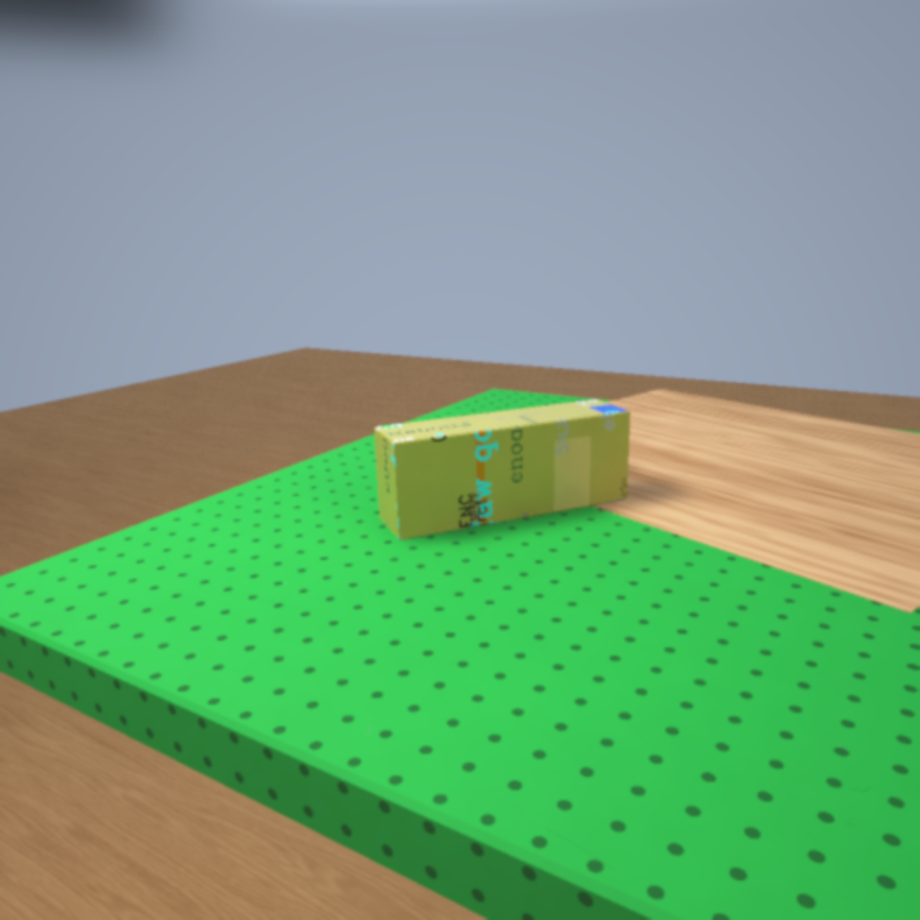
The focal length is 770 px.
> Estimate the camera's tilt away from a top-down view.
73 degrees
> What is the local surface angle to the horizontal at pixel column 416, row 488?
90 degrees
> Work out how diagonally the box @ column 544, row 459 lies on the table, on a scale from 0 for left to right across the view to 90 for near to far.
22 degrees
